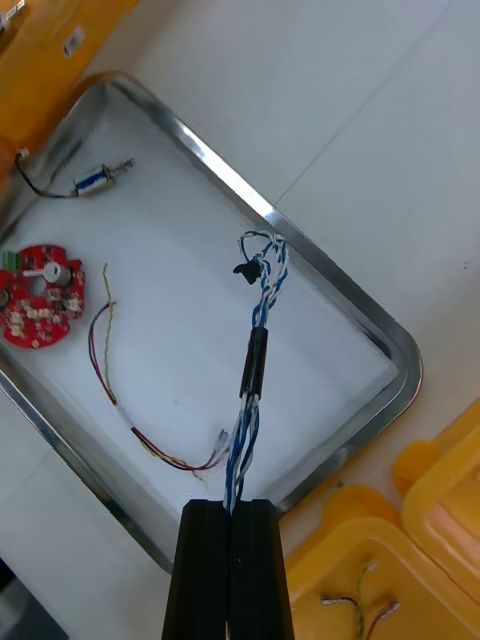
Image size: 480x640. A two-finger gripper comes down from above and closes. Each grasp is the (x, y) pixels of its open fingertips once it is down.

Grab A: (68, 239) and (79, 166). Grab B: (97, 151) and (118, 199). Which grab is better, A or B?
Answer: B

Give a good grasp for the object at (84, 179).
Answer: [[74, 213], [119, 148]]

